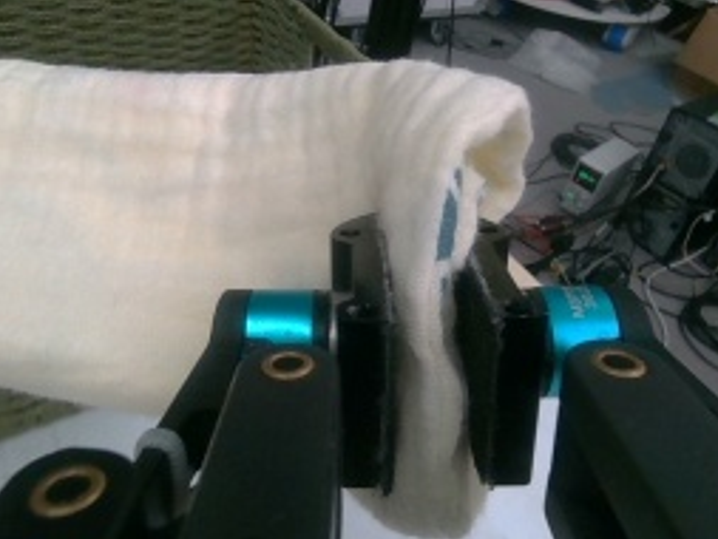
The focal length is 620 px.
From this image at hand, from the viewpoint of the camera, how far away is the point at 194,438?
68mm

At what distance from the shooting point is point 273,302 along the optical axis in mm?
82

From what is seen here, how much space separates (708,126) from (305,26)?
1236 mm

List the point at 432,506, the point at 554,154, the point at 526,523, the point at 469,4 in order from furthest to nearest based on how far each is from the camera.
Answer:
the point at 469,4, the point at 554,154, the point at 526,523, the point at 432,506

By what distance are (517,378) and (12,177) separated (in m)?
0.117

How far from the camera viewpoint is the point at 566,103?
7.114 ft

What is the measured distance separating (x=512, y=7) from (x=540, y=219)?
147.5 centimetres

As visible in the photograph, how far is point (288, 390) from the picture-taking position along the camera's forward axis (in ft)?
0.211

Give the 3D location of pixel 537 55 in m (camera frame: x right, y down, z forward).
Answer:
(0.696, -0.836, 2.377)

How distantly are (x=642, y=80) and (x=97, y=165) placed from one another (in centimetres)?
263.9

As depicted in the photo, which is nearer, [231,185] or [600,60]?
[231,185]

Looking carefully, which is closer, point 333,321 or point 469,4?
point 333,321

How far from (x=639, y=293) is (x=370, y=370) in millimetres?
1529

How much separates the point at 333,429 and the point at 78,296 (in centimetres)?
9.7

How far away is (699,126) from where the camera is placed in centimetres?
136.9

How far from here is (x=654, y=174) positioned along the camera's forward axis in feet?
4.853

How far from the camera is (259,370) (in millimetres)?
67

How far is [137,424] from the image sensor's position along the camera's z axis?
317 mm

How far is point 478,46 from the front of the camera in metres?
2.414

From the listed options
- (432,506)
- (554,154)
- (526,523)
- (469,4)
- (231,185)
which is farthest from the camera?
(469,4)

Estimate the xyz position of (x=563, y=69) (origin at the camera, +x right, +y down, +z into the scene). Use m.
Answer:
(0.778, -0.764, 2.327)

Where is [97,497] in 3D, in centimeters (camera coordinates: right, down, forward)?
(-2.2, 2.0, 5.3)

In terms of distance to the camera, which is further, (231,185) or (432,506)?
(231,185)
